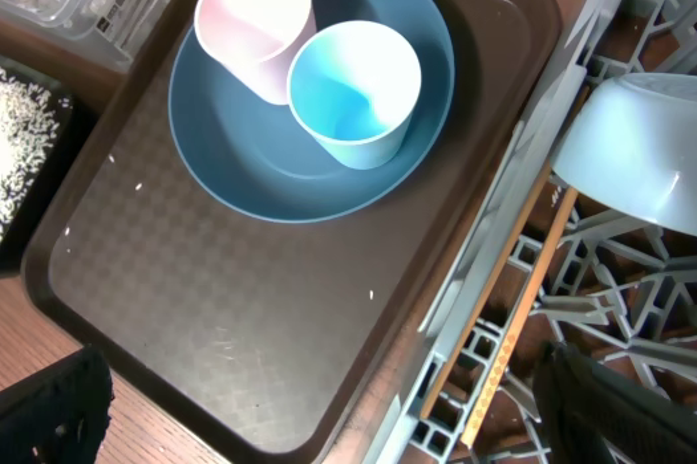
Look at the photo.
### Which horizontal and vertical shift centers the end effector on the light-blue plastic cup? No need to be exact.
right 3 cm, up 4 cm

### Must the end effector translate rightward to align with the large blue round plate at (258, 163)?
no

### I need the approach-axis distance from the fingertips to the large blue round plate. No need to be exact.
26 cm

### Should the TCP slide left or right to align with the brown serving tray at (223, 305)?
left

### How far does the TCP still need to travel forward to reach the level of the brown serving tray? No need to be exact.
20 cm

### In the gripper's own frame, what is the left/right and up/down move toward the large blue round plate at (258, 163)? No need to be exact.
left 4 cm, down 3 cm

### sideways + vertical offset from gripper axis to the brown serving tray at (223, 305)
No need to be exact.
left 7 cm, down 12 cm

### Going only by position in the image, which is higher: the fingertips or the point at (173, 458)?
the fingertips

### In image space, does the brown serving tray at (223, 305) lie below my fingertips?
no

